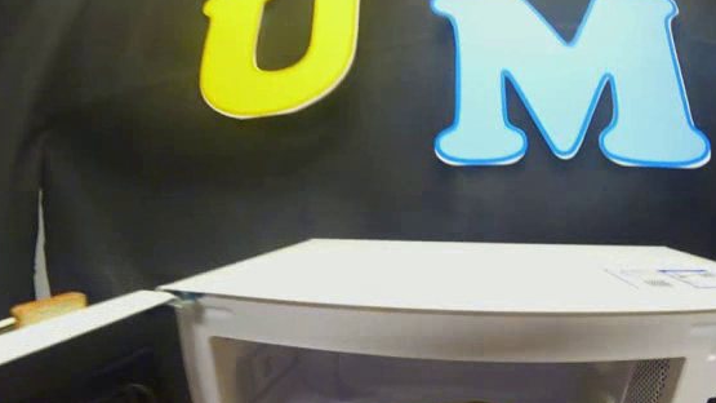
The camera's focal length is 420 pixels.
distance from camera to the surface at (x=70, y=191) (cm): 70.8
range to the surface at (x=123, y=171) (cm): 66.9
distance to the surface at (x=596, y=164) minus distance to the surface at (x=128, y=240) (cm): -22.6
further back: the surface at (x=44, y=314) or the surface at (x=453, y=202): surface at (x=453, y=202)
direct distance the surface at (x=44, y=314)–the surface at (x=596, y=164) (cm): 63.4
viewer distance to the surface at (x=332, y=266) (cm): 28.8
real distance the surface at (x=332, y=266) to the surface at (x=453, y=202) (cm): 25.7
